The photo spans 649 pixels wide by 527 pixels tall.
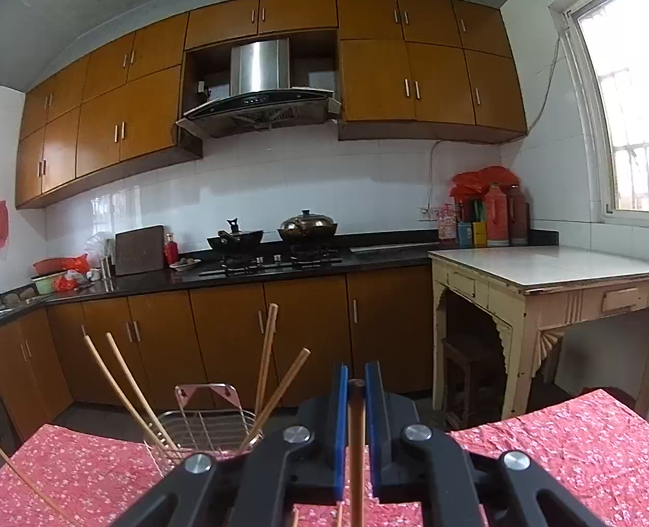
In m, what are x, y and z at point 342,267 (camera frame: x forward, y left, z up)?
(1.405, -0.081, -0.016)

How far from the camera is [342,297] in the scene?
56.06 inches

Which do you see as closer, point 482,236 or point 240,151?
point 482,236

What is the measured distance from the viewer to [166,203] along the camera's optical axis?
190.8 centimetres

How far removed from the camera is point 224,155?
1880mm

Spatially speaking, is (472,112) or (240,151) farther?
(240,151)

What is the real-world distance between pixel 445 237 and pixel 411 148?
1.978ft

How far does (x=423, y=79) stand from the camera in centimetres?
147.9

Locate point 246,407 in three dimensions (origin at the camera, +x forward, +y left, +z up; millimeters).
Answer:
(1505, 421, -733)

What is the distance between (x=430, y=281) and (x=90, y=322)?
6.025 feet

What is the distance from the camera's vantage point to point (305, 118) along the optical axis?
174.2cm

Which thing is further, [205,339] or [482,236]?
[482,236]

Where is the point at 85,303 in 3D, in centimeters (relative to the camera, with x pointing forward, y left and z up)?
(141.0, 134.5, -18.0)

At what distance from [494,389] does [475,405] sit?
327 millimetres

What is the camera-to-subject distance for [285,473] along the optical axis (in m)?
0.061

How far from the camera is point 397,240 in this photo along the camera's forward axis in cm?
193.4

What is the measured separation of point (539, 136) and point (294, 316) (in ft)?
5.496

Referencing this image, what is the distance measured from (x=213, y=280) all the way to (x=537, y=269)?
129.0 centimetres

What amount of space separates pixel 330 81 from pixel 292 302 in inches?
56.01

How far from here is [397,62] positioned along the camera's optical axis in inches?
57.68

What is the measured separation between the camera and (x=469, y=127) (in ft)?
5.108

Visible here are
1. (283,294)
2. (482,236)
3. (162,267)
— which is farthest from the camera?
(162,267)

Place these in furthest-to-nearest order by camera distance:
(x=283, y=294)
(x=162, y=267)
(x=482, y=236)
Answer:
(x=162, y=267) → (x=482, y=236) → (x=283, y=294)
